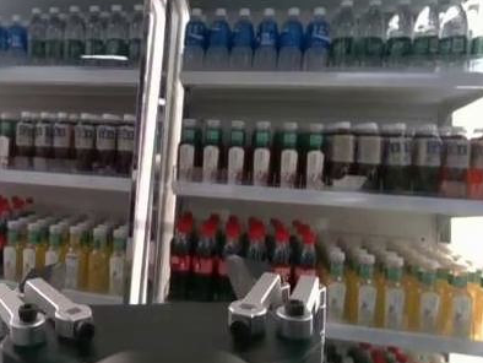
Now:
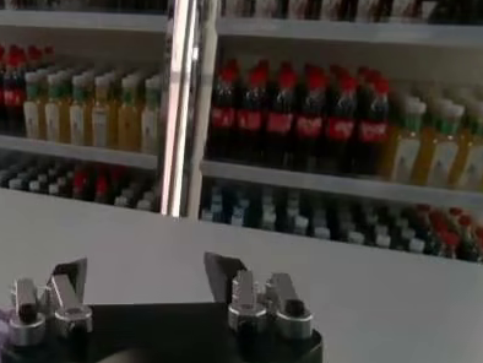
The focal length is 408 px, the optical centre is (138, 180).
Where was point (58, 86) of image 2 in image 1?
[36, 233]
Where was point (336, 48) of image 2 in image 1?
[273, 205]
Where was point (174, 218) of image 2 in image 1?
hidden
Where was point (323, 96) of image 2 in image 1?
[262, 245]
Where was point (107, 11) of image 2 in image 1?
[83, 173]
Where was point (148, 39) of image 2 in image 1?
[117, 197]
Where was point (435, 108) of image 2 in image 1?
[354, 256]
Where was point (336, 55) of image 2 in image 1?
[274, 211]
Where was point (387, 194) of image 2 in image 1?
[332, 333]
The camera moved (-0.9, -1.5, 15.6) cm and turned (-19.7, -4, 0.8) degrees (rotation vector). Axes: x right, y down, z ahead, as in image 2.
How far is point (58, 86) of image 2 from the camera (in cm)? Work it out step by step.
Match in image 1: (36, 233)
Lens distortion: small
Corrected for the turn = (36, 233) rotated by (19.7, 4, -0.8) degrees = (65, 93)
Disparity in x = 65 - 58 = 7 px, too small to triangulate
Depth by eye ≈ 116.3 cm
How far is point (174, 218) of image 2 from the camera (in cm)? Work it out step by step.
Match in image 1: hidden, so can't triangulate
Depth by eye ≈ 59.6 cm
